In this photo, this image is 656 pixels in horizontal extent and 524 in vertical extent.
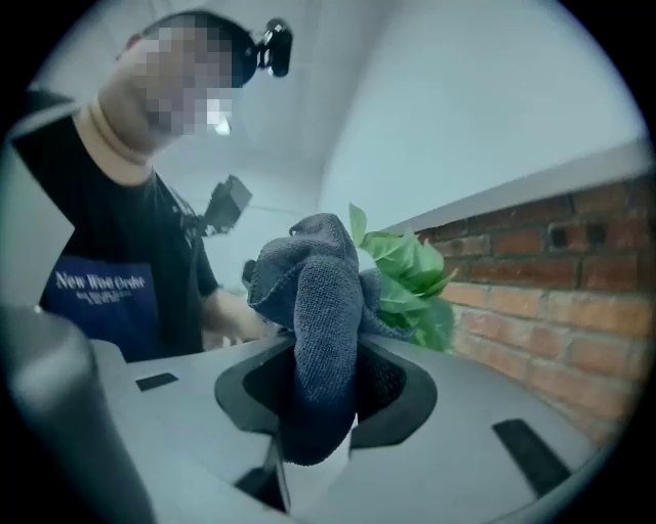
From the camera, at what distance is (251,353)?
0.220 ft

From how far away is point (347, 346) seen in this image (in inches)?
3.01

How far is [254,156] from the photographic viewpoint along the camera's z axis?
85.69 inches

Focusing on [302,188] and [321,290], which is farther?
[302,188]

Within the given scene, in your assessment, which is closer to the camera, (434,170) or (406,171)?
(434,170)

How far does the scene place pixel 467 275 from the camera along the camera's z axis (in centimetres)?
33.3

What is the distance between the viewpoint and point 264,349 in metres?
0.072

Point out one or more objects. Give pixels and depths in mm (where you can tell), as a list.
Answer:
- plant (409, 281)
- cloth (318, 338): 74 mm

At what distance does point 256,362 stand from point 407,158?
0.629 m

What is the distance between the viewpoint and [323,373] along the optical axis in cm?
7.0

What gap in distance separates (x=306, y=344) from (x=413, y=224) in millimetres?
470

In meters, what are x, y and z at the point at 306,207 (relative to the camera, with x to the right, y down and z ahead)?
(-0.312, -0.830, 2.317)

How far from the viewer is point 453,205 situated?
0.891 ft

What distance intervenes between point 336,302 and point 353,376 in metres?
0.045

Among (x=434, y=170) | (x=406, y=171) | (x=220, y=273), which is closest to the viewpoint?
(x=434, y=170)

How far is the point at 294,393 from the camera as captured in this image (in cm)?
7.5

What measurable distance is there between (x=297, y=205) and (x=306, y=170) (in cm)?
65.9

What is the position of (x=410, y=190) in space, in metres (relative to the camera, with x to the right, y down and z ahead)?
(0.258, -0.216, 0.421)
